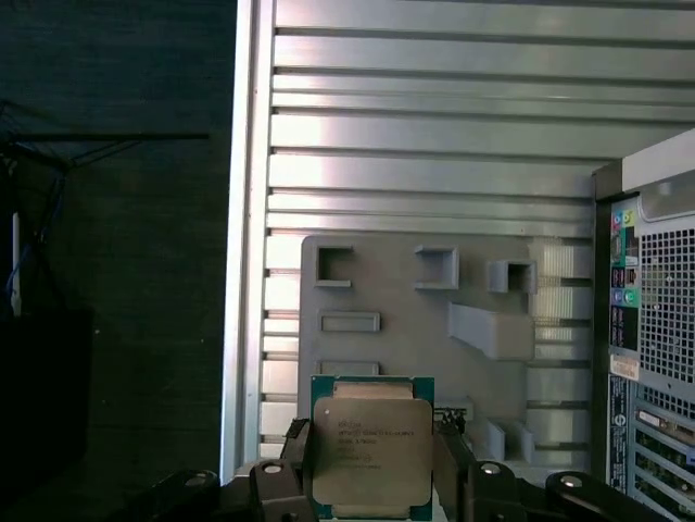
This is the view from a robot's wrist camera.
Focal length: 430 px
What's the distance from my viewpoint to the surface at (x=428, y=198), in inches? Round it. 17 inches or so.
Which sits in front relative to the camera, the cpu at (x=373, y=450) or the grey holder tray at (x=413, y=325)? The cpu is nearer.
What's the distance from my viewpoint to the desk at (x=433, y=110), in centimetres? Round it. Roughly 42 centimetres from the viewpoint.
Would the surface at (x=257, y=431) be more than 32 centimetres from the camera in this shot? Yes
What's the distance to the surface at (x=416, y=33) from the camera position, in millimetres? 424 millimetres.
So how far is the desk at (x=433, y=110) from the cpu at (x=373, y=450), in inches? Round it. Roughly 14 inches.
